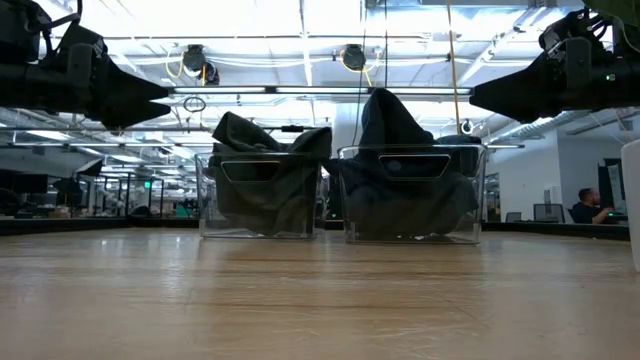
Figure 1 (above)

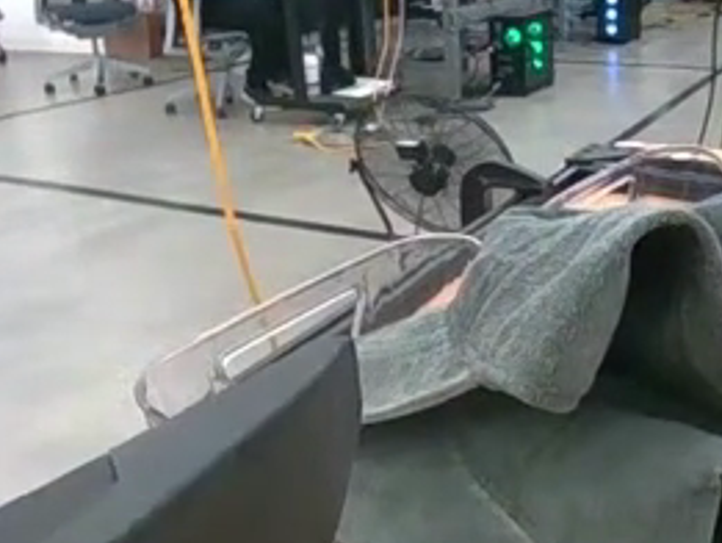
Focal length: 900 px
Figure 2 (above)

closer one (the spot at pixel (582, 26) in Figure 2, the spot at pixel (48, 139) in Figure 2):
spot at pixel (48, 139) in Figure 2
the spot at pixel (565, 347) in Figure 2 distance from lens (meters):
0.2
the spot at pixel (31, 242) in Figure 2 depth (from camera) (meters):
3.5
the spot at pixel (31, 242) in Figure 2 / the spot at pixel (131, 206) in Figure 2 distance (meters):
0.4
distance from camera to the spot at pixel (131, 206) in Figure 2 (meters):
3.8
